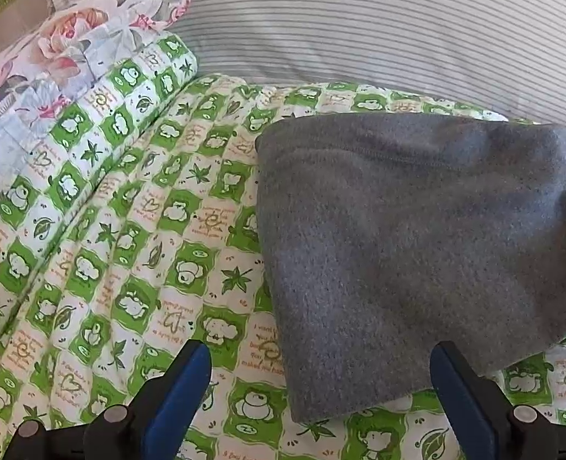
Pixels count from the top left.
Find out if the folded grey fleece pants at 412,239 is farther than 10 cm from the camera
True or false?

True.

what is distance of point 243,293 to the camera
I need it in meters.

Depth: 0.251 m.

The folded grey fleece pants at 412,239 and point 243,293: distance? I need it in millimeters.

The distance is about 128 mm.

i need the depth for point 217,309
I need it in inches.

9.7 in or so.

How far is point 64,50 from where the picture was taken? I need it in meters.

It's 0.257 m away.

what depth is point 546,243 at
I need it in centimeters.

About 18.9 cm from the camera.

